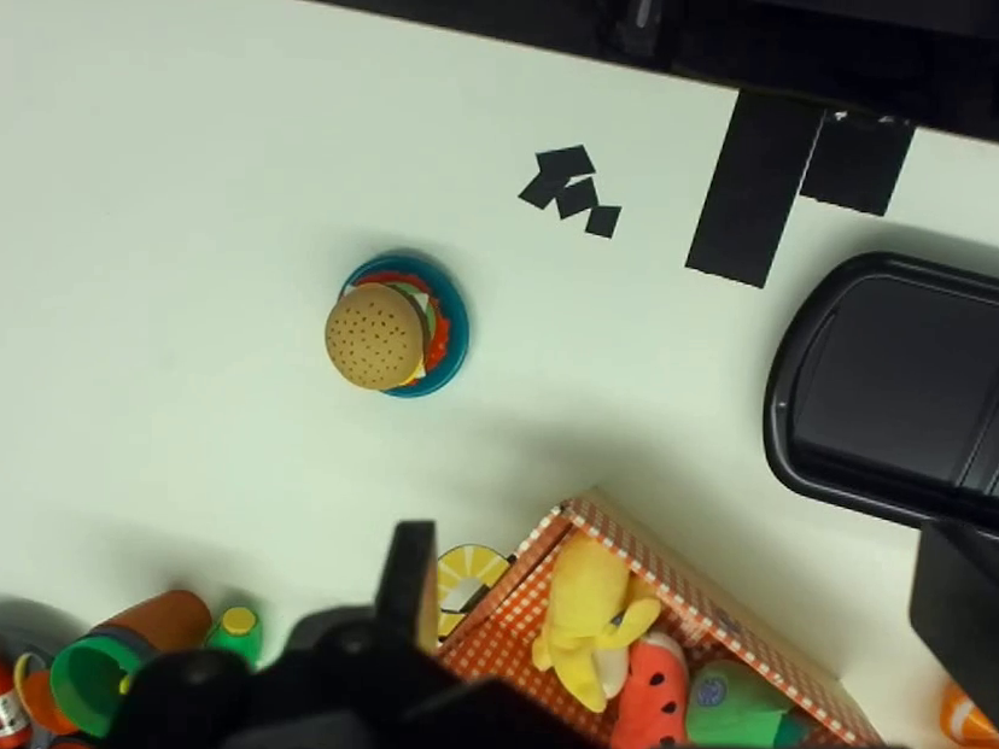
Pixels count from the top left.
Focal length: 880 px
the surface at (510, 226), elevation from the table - 0 mm
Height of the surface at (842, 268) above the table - 17 mm
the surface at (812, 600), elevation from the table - 0 mm
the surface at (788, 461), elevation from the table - 27 mm
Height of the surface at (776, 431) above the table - 27 mm
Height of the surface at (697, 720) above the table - 67 mm
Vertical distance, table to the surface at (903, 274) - 17 mm
